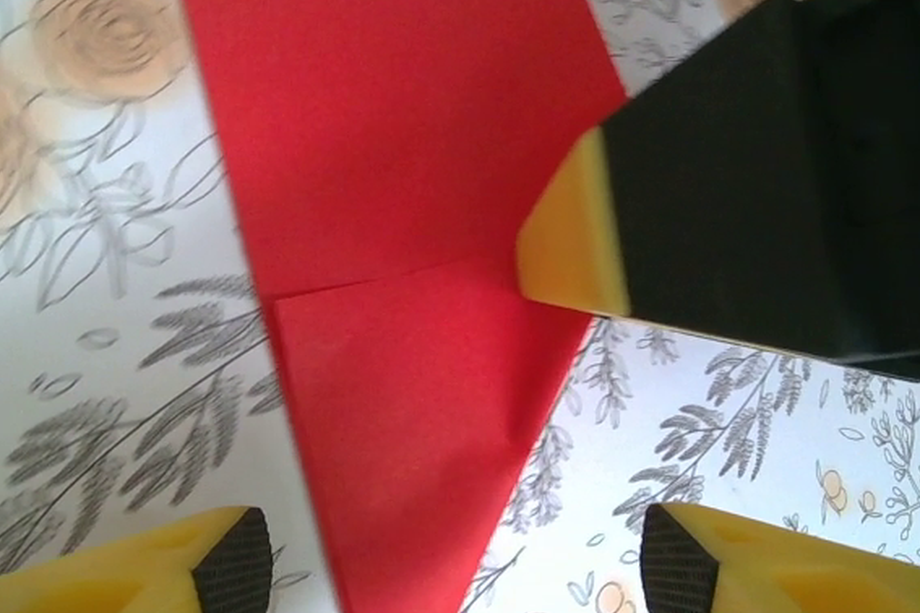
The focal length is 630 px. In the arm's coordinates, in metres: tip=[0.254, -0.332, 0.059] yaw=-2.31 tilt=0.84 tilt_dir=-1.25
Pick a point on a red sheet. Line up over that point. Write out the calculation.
Red sheet: pixel (408, 65)
Spot straight below the gripper: (356, 515)
Error right in the picture ≈ 0.009 m
Error up in the picture ≈ 0.107 m
Picture right, in the arm's axes = (cos(yaw), sin(yaw)) = (cos(-2.31), sin(-2.31)) = (-0.674, -0.739)
Picture up, in the arm's axes = (-sin(yaw), cos(yaw)) = (0.739, -0.674)
Move = error right * picture right + error up * picture up = 0.009 * (-0.674, -0.739) + 0.107 * (0.739, -0.674) = (0.073, -0.079) m
Goal = tip + move = (0.254, -0.332) + (0.073, -0.079) = (0.327, -0.411) m
Distance to move = sqrt(0.073^2 + (-0.079)^2) = 0.108 m
Lined up before moving (within 0.02 m)? 0.108 >= 0.02, so no
